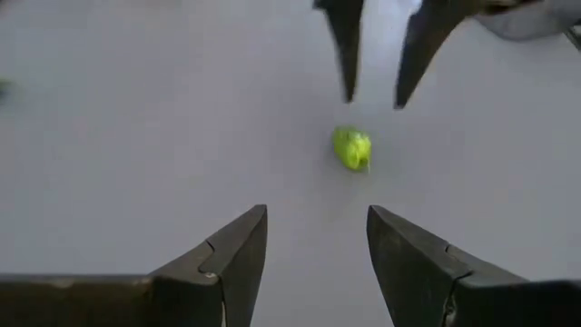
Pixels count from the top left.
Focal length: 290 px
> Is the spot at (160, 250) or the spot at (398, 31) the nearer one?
The spot at (160, 250)
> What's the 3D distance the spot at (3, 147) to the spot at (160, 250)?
154 mm
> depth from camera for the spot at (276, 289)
184 mm
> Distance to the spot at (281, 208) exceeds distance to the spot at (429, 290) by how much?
150 mm
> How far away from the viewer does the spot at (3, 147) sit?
222 mm
